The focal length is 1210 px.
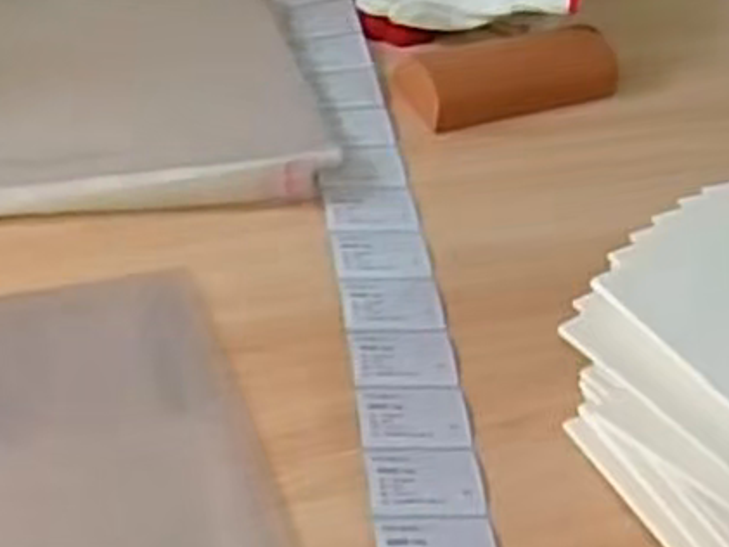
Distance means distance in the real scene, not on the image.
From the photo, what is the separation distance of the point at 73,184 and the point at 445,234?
0.230 meters

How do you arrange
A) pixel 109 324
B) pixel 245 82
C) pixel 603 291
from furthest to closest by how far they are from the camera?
pixel 245 82 → pixel 109 324 → pixel 603 291

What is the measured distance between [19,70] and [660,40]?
48.7 centimetres

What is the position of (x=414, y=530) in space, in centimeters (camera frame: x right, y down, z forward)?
(2.4, 12.6, 60.1)

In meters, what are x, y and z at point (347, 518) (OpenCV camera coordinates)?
(-0.009, 0.120, 0.601)

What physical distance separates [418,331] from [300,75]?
22.7 centimetres

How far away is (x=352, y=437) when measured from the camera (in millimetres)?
634

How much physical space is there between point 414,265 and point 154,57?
0.243 metres

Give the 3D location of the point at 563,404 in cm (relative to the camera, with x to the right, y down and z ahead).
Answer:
(10.7, 7.0, 65.8)

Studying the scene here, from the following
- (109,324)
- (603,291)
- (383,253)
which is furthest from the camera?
(383,253)

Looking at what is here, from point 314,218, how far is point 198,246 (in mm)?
78

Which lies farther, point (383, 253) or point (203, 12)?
point (203, 12)

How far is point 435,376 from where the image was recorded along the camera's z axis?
67.2 centimetres

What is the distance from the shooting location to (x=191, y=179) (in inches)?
28.76

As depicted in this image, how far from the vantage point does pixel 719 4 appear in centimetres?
98.6

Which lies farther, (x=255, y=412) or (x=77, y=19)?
(x=77, y=19)

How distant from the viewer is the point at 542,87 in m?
0.845

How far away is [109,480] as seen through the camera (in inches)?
23.25

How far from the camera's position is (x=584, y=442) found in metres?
0.647

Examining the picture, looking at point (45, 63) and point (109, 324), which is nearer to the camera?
point (109, 324)

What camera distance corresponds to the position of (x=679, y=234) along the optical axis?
0.613 metres

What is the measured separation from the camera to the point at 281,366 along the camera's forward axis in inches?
25.93

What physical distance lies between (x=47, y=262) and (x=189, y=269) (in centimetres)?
8.0
